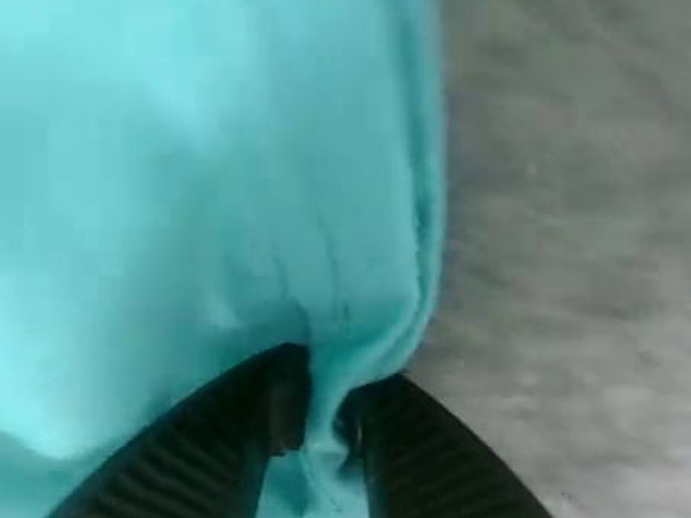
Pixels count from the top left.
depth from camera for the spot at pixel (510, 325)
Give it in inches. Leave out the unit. 4.4
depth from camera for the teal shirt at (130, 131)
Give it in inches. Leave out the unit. 4.7
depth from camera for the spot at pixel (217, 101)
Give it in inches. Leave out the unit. 4.5
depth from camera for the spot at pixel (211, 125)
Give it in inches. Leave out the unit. 4.6
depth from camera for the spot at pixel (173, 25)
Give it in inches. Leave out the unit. 4.3
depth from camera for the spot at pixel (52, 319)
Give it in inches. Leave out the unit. 5.3
